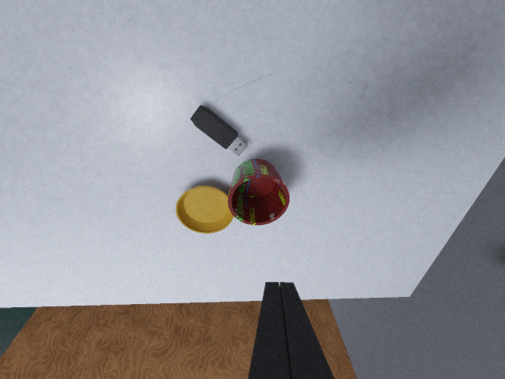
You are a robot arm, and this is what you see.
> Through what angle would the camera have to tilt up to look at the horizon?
58 degrees
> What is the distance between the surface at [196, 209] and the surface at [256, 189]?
60 millimetres
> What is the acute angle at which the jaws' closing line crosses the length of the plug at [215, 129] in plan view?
42 degrees
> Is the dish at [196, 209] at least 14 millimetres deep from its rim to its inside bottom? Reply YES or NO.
NO
